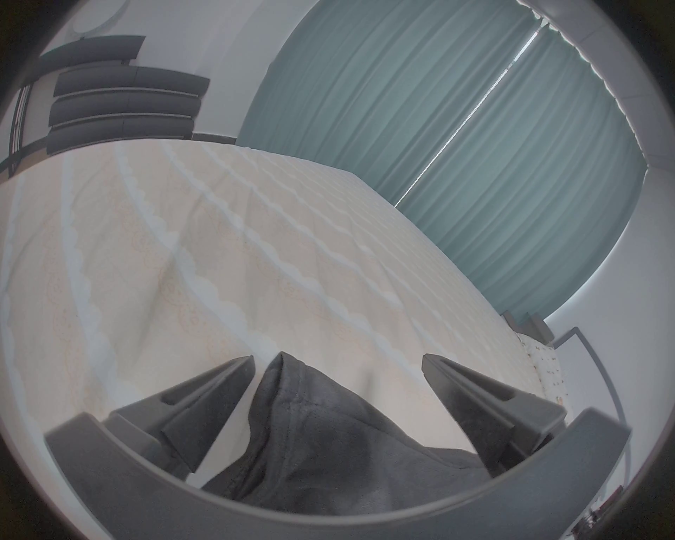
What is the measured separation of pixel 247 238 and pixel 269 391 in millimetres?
132

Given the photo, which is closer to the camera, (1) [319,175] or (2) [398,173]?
(1) [319,175]

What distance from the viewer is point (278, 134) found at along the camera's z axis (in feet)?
4.419

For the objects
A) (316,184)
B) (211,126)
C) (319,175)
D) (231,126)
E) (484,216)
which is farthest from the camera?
(231,126)

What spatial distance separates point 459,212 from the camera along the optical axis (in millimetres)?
1082

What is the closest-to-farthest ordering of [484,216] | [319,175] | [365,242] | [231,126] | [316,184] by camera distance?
[365,242]
[316,184]
[319,175]
[484,216]
[231,126]

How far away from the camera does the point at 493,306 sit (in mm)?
1230

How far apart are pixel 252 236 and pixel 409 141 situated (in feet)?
4.349

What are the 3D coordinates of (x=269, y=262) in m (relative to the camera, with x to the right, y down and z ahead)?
(-0.060, -0.007, 0.158)

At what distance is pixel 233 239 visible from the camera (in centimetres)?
15.0

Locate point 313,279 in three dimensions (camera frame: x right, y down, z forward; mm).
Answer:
(-23, 9, 175)

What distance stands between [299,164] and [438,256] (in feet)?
2.153

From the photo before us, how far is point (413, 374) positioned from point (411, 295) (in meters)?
0.144

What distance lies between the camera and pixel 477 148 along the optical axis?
862 mm

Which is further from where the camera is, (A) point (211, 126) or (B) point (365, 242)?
(A) point (211, 126)

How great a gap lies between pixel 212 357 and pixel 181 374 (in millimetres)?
19

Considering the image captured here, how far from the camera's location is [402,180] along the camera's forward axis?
1152 mm

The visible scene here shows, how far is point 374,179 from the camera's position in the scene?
1.224m

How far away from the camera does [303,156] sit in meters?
1.354

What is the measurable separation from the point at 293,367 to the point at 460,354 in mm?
278

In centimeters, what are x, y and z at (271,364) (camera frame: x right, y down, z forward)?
(-4.0, 5.7, 9.9)

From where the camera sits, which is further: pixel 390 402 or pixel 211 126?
pixel 211 126

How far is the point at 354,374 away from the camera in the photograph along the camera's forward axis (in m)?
0.125
